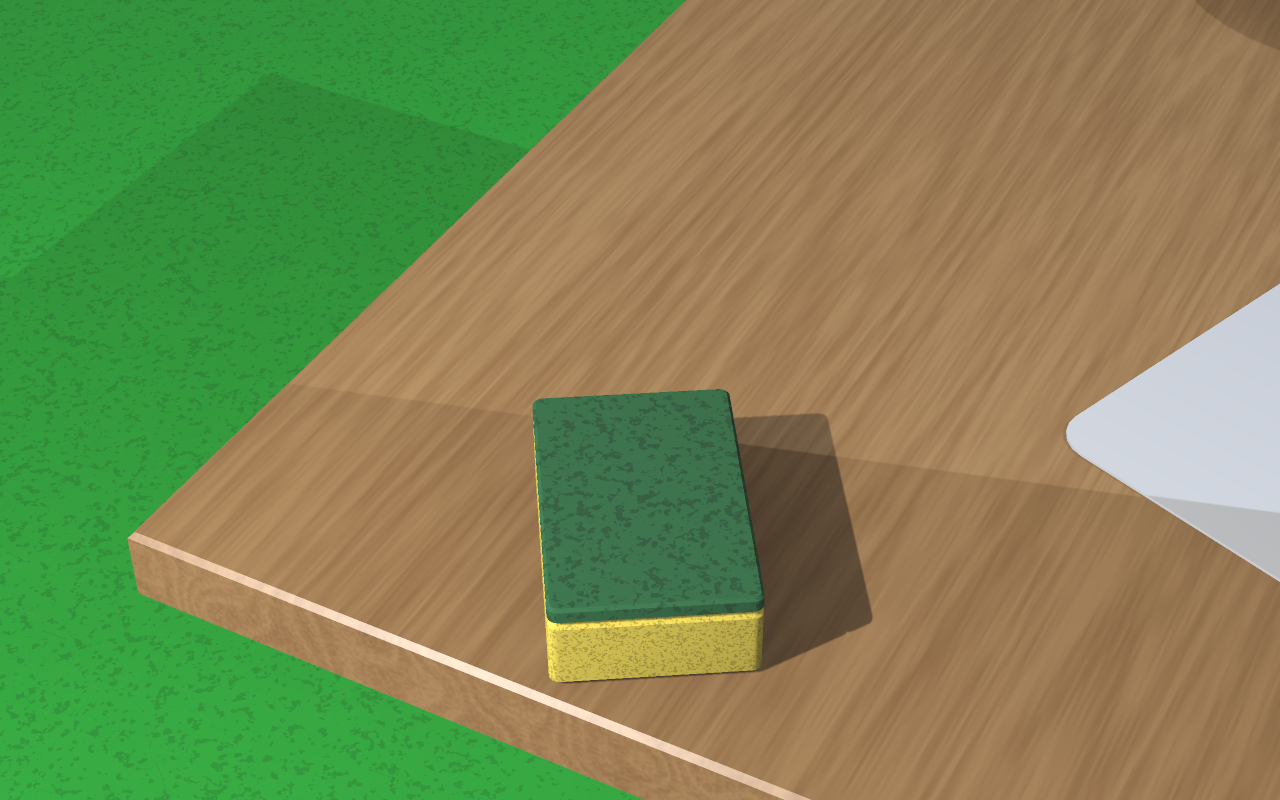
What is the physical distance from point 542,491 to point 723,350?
13.1cm

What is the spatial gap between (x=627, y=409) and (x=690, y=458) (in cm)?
3.2

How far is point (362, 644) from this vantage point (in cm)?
69.1

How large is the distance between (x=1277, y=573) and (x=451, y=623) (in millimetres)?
262

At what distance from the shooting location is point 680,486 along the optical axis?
0.688 m

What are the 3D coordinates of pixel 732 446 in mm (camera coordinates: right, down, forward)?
(29, 15, 703)

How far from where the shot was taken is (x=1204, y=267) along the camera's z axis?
2.728 ft

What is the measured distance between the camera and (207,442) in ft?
6.684

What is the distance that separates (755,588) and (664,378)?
0.145m

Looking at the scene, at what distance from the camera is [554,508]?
680 mm

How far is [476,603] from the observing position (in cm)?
69.4

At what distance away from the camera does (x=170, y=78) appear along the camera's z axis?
2535 mm

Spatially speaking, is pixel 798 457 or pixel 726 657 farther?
pixel 798 457

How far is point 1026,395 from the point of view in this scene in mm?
773

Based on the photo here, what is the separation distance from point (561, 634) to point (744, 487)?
0.079 metres

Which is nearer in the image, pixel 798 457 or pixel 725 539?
pixel 725 539

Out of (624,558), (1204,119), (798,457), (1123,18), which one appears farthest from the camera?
(1123,18)

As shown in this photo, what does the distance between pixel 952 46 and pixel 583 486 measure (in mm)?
358

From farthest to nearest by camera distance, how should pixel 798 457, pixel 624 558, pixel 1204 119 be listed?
pixel 1204 119, pixel 798 457, pixel 624 558

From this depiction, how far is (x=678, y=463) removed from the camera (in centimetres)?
69.7

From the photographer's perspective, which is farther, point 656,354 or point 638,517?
point 656,354

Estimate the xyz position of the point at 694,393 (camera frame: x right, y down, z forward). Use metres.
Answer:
(0.018, -0.002, 0.724)

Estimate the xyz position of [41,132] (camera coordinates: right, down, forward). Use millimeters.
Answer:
(-662, -296, 2447)
